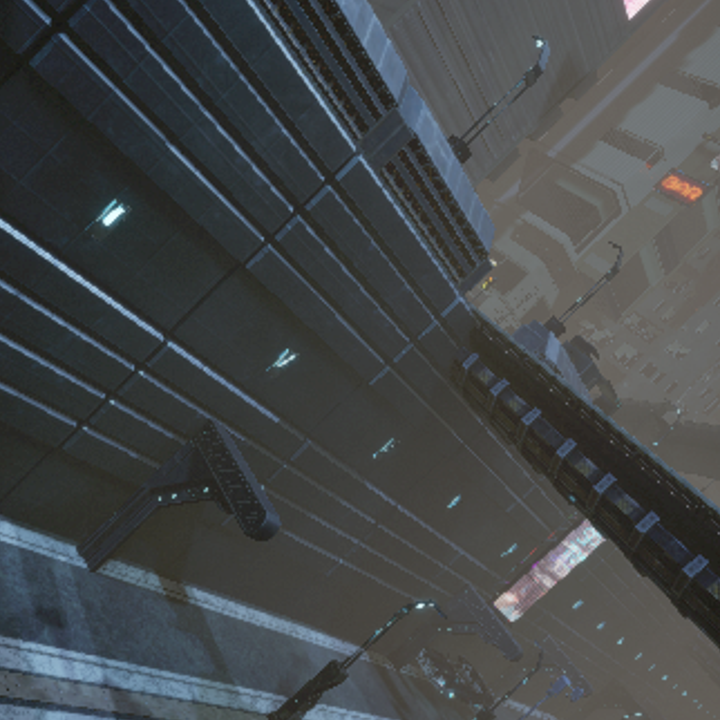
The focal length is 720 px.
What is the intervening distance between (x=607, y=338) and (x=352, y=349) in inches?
2241

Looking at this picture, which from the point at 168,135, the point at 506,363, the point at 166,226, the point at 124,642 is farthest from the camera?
the point at 506,363

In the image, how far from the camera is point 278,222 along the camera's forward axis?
1579 cm

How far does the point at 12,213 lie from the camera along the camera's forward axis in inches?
508

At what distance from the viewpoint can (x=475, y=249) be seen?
2036cm

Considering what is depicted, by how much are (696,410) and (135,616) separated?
63.8m

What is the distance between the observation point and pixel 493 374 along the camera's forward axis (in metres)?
20.7

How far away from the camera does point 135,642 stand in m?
17.1

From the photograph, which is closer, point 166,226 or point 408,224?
point 166,226

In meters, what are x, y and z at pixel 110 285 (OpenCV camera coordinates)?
(-5.24, -1.56, 14.74)

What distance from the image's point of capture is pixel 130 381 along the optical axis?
16.2 metres

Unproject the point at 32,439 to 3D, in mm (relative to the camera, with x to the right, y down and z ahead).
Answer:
(-7464, 1812, 15855)

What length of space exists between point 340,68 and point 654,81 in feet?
163

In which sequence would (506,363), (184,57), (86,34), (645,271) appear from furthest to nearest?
1. (645,271)
2. (506,363)
3. (184,57)
4. (86,34)

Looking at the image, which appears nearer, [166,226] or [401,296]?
[166,226]

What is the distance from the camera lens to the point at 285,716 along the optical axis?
19.2 metres

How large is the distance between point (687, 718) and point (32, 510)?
85698 mm

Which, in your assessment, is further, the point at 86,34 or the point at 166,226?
the point at 166,226

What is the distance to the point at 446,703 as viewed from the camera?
3356cm

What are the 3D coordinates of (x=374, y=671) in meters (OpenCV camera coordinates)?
(0.53, 12.74, 29.03)

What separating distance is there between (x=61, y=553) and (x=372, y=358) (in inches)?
375

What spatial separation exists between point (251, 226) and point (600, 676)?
4839 cm

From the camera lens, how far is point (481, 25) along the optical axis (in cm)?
2906
